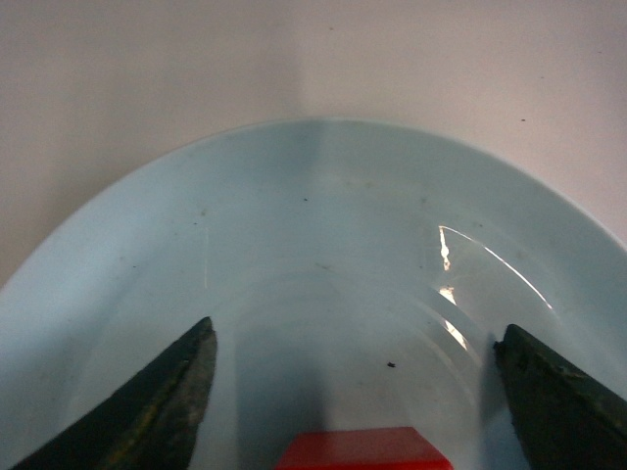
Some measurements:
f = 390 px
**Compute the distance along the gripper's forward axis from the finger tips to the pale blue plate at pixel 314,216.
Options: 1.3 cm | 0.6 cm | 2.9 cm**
2.9 cm

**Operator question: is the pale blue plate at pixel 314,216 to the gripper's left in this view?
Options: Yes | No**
Yes

